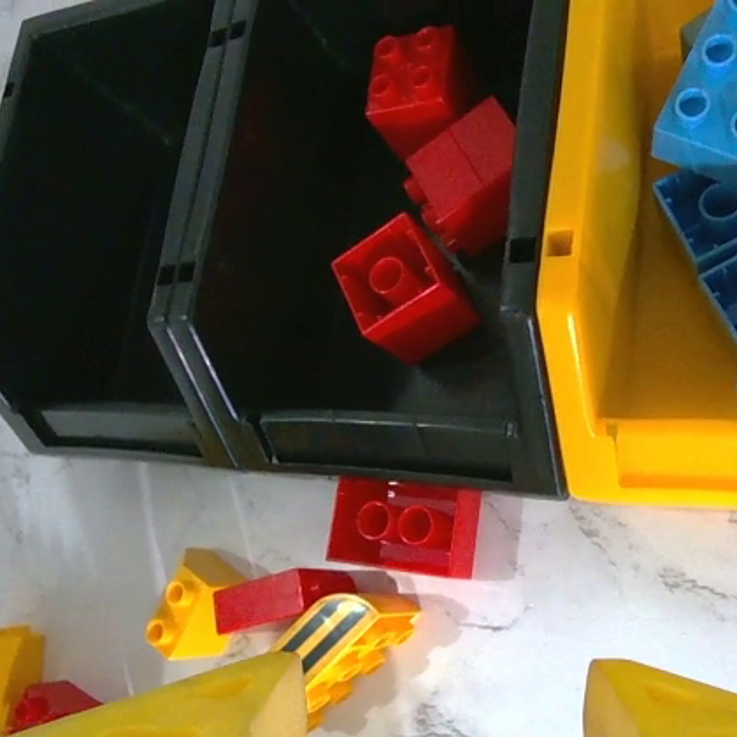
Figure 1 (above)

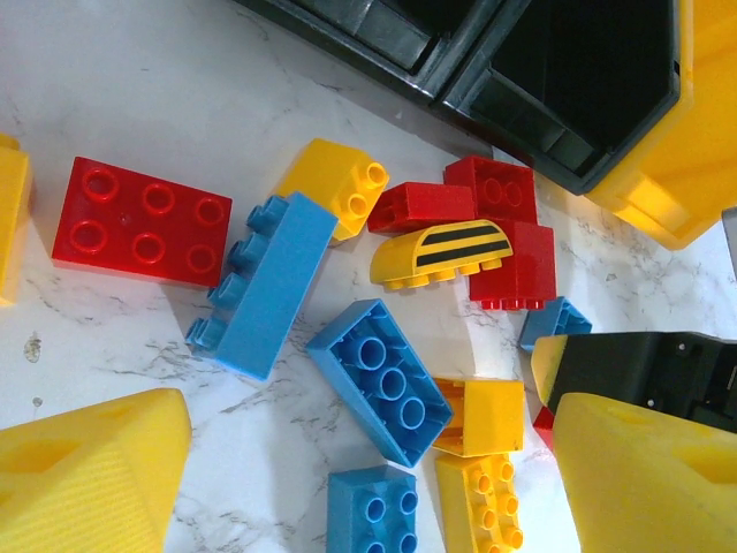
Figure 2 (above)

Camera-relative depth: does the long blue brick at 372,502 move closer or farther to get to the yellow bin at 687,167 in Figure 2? farther
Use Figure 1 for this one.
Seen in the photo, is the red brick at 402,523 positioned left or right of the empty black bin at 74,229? right
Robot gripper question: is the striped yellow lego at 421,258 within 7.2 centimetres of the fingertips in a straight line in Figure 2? no
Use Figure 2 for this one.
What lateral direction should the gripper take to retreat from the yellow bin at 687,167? left
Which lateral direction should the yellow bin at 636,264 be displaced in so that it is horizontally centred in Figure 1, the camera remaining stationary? left
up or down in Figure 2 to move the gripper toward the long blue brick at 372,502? down
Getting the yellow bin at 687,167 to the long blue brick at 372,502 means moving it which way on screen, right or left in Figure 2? left
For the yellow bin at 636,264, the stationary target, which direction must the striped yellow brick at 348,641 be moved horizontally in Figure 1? right
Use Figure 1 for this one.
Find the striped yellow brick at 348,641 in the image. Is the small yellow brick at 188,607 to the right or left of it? left
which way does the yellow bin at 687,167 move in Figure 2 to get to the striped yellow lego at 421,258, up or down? down
